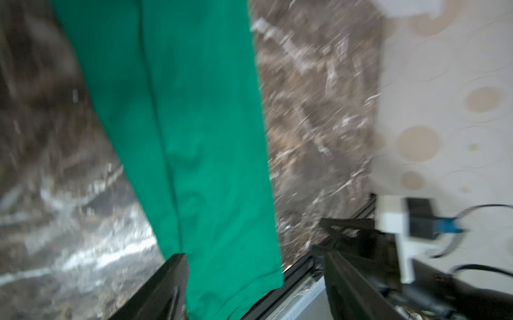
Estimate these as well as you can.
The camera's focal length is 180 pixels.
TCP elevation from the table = 13.1 cm
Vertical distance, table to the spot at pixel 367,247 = 11.6 cm
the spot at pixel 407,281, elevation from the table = 16.7 cm
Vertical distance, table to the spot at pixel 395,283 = 15.9 cm
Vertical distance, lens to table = 19.7 cm
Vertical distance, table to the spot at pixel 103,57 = 0.0 cm
